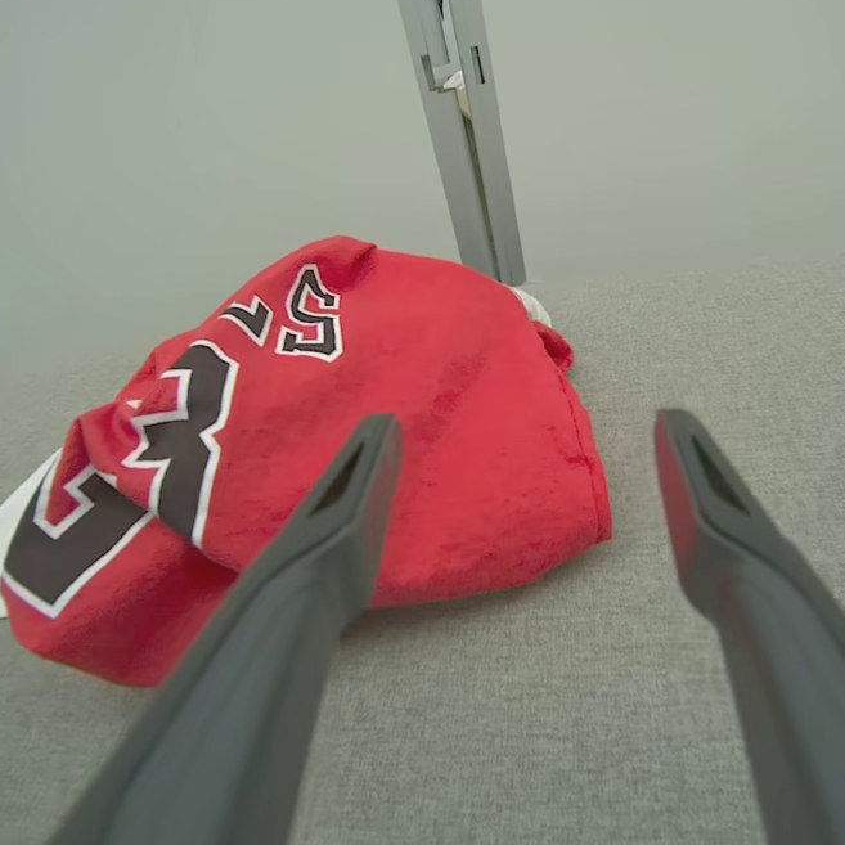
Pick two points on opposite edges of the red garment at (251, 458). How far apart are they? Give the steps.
Real span ≈ 18.6 cm
Edges: (20, 521), (564, 374)
Span in the image = √((564 - 20)² + (521 - 374)²) = 564 px
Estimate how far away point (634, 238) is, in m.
0.726
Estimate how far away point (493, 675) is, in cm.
19.7
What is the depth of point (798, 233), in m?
0.698
